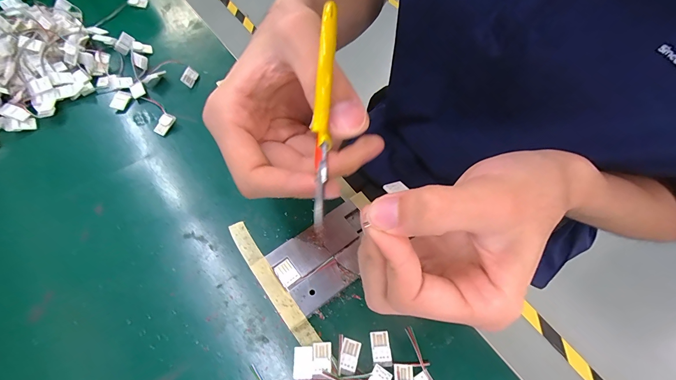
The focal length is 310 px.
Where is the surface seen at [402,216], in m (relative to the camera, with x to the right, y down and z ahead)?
(0.026, 0.011, 0.129)

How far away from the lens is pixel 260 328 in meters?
0.20

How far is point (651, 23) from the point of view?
18.8 centimetres

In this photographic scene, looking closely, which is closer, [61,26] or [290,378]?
[290,378]

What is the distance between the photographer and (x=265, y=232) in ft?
0.77

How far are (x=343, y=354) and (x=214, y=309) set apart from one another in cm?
8.9

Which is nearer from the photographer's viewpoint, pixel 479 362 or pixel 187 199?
pixel 479 362

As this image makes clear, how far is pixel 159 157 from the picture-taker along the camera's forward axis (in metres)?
0.27

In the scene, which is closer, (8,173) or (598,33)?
(598,33)

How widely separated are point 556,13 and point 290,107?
0.19 meters

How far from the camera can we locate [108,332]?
196 millimetres

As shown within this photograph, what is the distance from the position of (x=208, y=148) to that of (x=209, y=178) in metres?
0.03

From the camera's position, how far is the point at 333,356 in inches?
7.63

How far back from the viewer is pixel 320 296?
0.672 feet

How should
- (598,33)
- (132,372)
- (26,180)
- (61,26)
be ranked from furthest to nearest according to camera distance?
(61,26) > (26,180) > (598,33) > (132,372)

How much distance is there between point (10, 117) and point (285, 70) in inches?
10.68

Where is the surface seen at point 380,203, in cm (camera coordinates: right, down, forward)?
(1.8, 0.6, 13.8)

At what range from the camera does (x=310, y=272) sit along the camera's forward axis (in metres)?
0.21

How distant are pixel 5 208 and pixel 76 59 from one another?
0.15 m

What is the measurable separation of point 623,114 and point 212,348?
319mm

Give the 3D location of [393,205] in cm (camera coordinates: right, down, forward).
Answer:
(2.4, 0.6, 13.4)

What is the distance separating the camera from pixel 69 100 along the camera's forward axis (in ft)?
0.95

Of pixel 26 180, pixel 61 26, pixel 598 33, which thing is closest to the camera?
pixel 598 33
